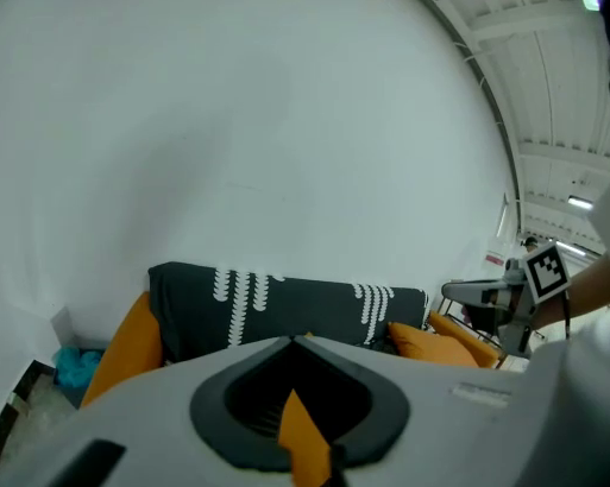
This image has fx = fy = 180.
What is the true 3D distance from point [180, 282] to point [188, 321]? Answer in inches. 4.9 in
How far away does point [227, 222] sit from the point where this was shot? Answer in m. 0.526 m
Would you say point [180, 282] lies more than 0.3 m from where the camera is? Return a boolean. True
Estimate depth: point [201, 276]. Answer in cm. 48.5 cm
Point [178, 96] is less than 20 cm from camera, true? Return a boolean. False
